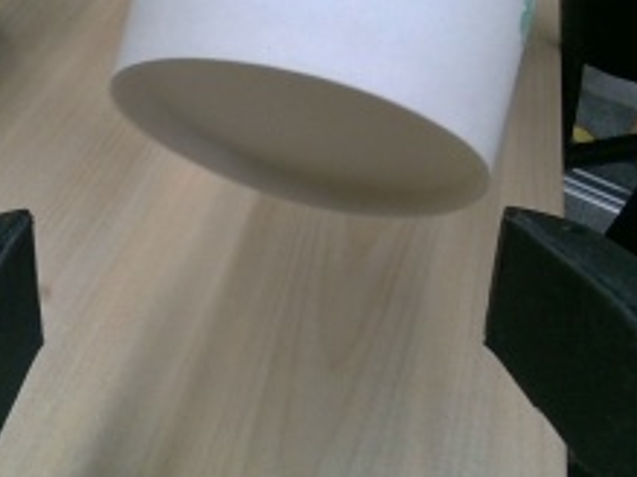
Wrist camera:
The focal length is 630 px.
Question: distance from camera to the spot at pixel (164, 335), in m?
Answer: 0.168 metres.

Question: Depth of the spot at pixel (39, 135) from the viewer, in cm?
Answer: 18.9 centimetres.

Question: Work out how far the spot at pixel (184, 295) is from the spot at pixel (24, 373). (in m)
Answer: 0.090 metres.

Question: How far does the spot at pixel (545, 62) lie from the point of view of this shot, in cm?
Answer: 31.8 centimetres.

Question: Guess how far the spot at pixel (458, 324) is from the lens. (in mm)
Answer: 210 millimetres.

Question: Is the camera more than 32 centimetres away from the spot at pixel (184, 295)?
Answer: No.

